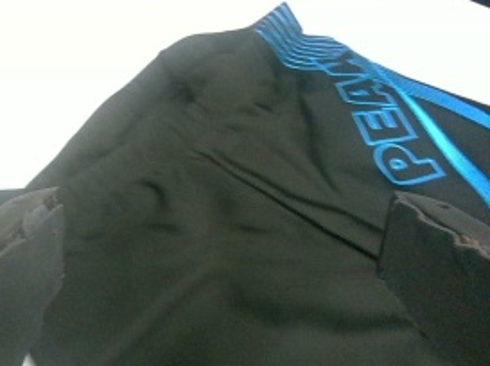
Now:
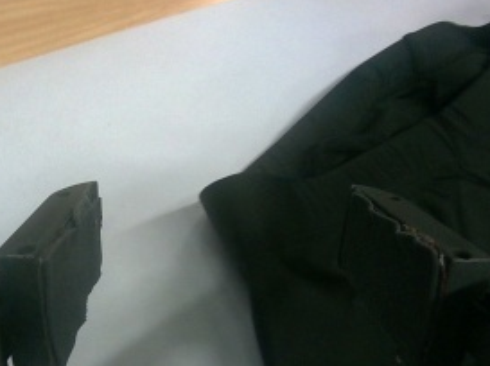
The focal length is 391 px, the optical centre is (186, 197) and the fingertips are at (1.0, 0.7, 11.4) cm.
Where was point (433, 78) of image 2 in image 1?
[184, 80]
